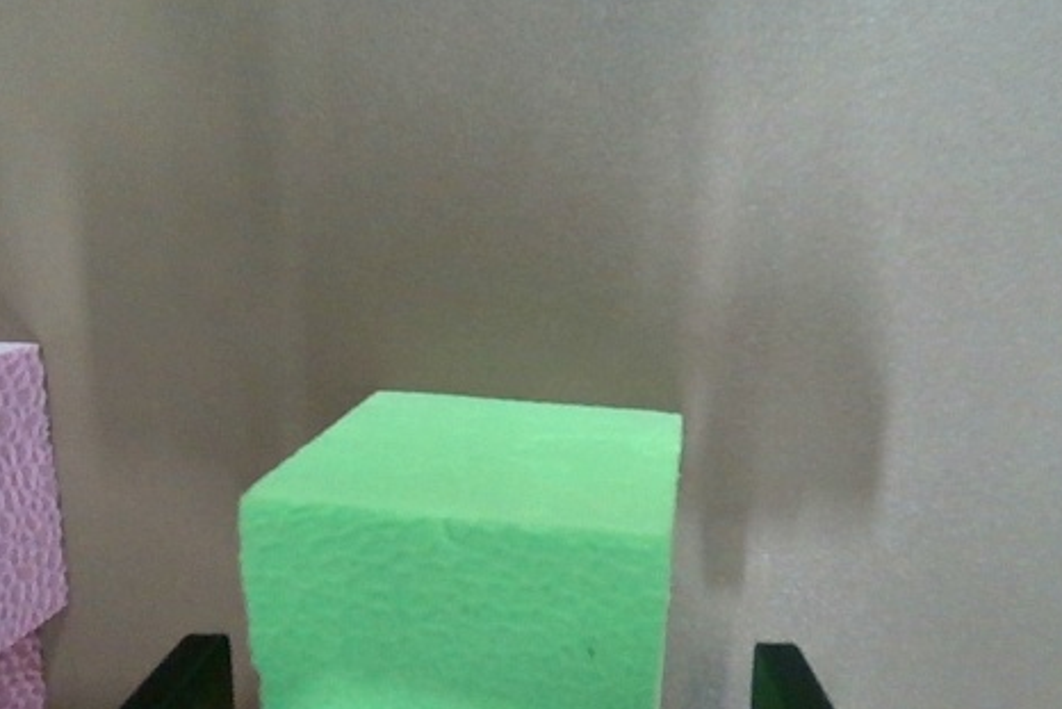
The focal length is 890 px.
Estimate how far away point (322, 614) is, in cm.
11.5
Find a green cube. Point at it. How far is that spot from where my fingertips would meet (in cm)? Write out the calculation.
Where the fingertips would meet: pixel (494, 688), depth: about 16.4 cm
Green cube: pixel (463, 644), depth: about 11.4 cm
Ahead = object depth - fingertip depth = 11.4 - 16.4 = -5.0 cm
Right of the fingertips: about -0.1 cm
Down from the fingertips: about -2.5 cm
Straight-line distance = sqrt(ahead^2 + right^2 + down^2) = sqrt((-5.0)^2 + (-0.1)^2 + (-2.5)^2) = 5.6 cm
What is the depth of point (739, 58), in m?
0.157
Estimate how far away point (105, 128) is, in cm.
17.3
